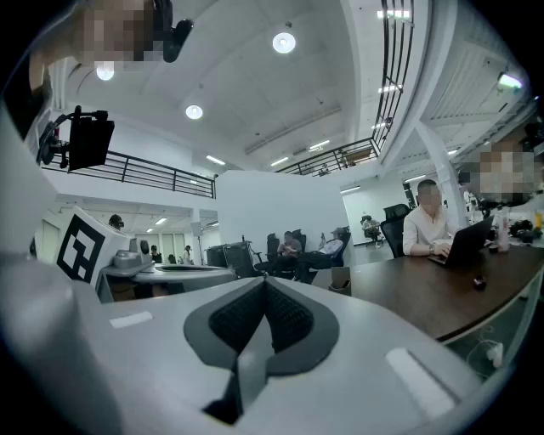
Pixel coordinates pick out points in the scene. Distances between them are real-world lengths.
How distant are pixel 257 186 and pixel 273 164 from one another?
430.4cm

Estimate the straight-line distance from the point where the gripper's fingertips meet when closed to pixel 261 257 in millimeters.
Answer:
3404

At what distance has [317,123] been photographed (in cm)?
509.2

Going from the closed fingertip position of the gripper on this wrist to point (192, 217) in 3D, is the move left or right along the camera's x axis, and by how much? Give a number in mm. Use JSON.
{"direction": "left", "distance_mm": 2566}

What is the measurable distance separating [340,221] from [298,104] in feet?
15.78

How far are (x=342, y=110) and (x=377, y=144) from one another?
2.52 metres

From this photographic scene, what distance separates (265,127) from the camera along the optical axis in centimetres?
510.7

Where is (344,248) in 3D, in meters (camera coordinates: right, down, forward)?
(1.311, 0.602, 2.035)

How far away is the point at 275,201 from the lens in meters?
3.34

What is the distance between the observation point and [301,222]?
9.659 feet

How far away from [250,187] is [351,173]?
3.32m

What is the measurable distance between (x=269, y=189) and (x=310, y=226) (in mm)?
1506

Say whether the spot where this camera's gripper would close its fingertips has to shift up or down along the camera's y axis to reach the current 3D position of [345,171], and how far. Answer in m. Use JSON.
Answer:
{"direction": "up", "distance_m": 1.482}

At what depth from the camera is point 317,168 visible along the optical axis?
4.50 meters

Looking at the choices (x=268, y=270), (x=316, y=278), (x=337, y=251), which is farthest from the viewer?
(x=268, y=270)

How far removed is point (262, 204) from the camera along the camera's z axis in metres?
3.53

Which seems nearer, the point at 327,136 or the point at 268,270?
the point at 268,270

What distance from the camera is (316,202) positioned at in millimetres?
2838

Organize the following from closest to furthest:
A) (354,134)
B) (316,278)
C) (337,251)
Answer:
(316,278), (337,251), (354,134)

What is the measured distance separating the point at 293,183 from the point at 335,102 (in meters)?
4.48

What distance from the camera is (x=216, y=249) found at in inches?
141.41

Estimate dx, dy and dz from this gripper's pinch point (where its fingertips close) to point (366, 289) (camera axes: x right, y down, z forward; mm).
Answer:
(470, 306, 371)

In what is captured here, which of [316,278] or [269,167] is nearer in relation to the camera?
[316,278]

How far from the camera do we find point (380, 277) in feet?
1.74

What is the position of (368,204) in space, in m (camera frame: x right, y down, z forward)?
(3.652, -0.371, 4.086)

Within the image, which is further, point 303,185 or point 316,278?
point 303,185

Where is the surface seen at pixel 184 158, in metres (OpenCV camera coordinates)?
(-3.260, -2.122, 4.125)
